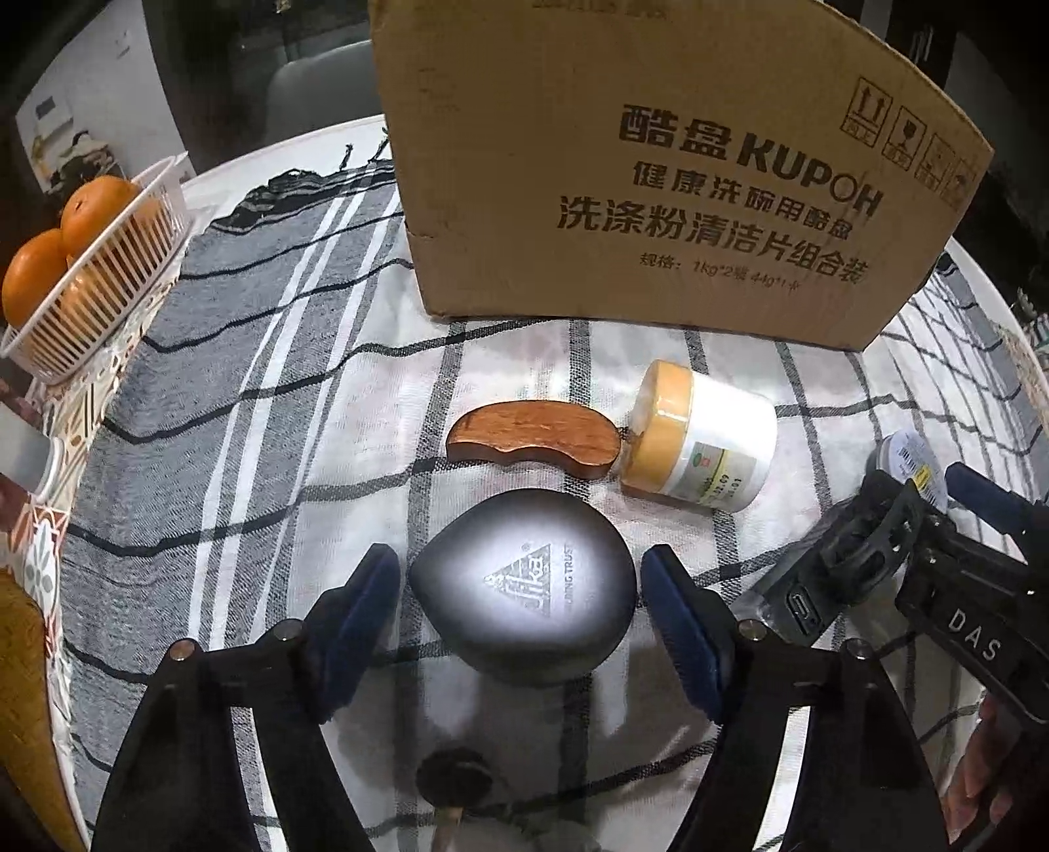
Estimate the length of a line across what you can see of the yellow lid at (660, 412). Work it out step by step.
Physical size ~ 3.7 cm
Opposite edges: (641, 489), (673, 364)
Apparent size = sqrt((673 - 641)**2 + (489 - 364)**2) = 129 px
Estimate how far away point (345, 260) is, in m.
0.187
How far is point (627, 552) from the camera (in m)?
0.100
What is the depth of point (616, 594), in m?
0.093
